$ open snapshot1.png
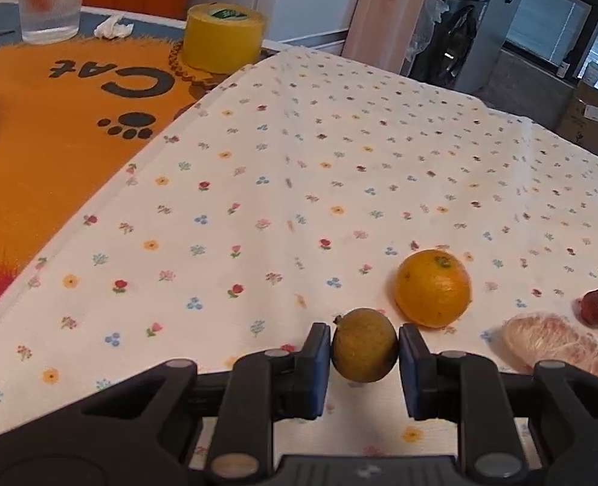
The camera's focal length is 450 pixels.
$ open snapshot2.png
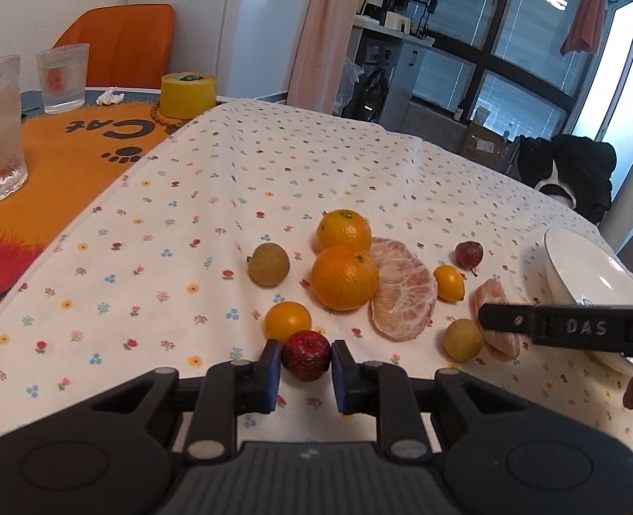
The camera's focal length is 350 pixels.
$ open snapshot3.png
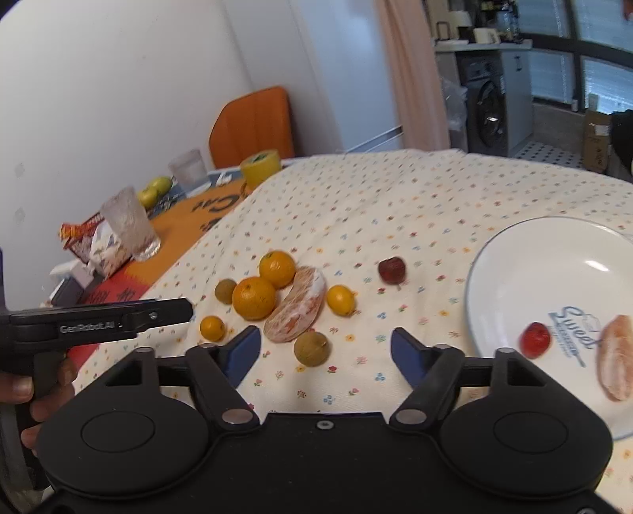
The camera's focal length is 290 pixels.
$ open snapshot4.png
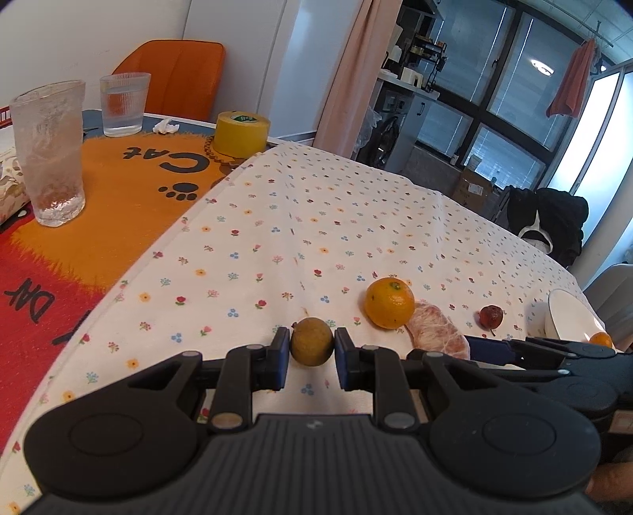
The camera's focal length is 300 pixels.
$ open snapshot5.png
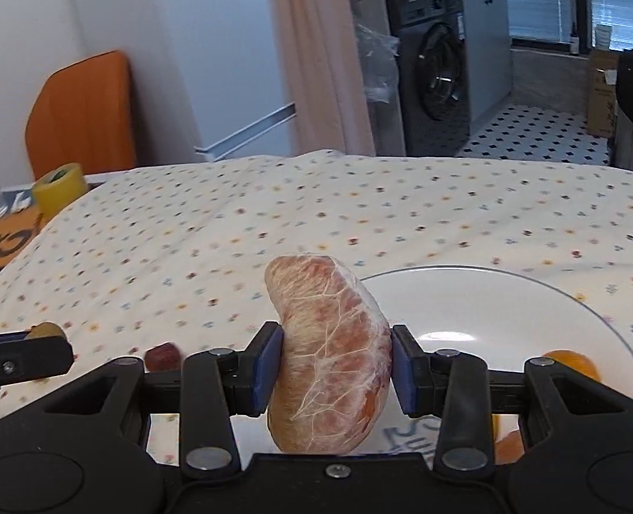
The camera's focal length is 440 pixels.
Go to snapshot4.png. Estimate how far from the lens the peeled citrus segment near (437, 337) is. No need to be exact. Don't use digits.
Two hundred eleven millimetres.
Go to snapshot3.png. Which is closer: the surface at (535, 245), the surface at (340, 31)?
The surface at (535, 245).
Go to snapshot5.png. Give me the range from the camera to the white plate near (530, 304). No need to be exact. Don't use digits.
Two hundred twenty millimetres.
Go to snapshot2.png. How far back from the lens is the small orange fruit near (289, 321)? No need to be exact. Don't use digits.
One hundred seventy-seven millimetres.
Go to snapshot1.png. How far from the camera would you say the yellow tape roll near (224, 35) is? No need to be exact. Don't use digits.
Three hundred eighty millimetres.
